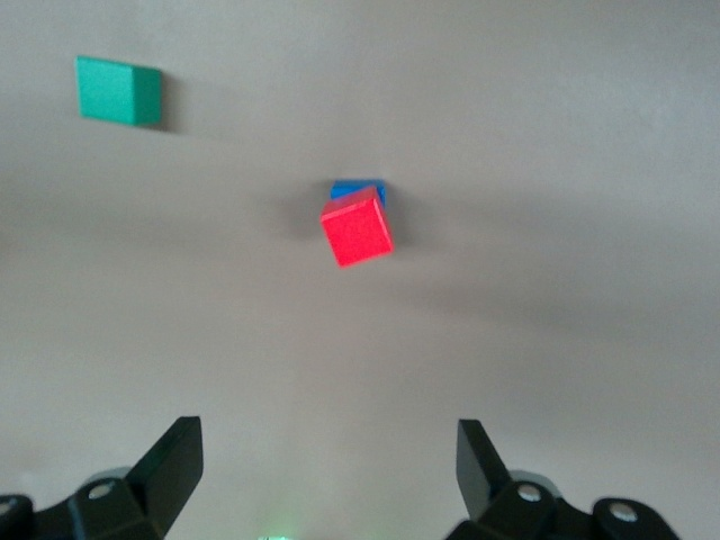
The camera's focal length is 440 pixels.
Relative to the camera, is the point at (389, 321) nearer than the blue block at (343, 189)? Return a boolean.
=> False
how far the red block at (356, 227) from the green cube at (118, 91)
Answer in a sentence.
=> Between the red block at (356, 227) and the green cube at (118, 91), the distance is 23.3 centimeters.
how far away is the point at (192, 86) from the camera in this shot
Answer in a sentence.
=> The estimated depth of the point at (192, 86) from the camera is 40.7 centimeters.
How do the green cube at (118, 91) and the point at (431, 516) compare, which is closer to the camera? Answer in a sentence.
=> Between the green cube at (118, 91) and the point at (431, 516), the one closer to the camera is the green cube at (118, 91).
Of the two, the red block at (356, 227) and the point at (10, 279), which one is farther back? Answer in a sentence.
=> Comparing how far the red block at (356, 227) and the point at (10, 279) are from the camera, the farther is the point at (10, 279).
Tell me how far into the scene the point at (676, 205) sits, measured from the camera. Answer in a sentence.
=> Along the camera's viewing axis, the point at (676, 205) is 43.6 centimeters out.
